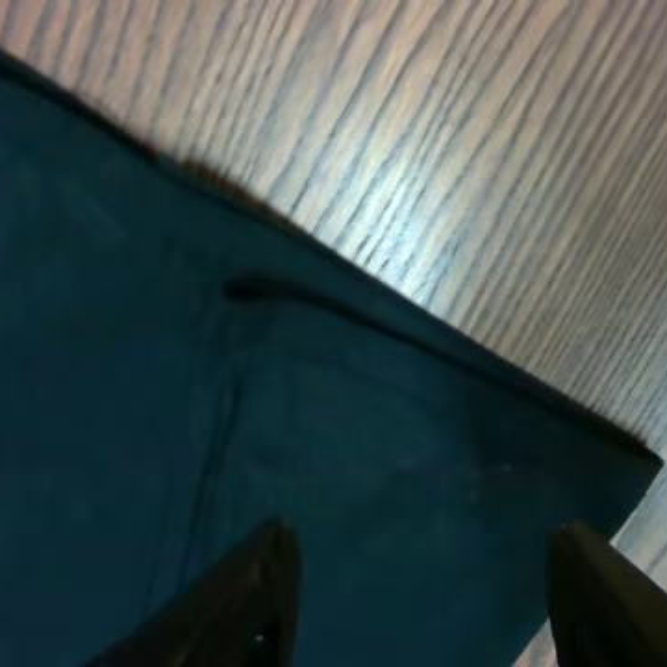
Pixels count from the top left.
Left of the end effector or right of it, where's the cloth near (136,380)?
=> Left
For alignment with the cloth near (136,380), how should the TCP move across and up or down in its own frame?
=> Left 4.2 inches, down 1.5 inches
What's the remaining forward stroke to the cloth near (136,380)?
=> 4.8 inches
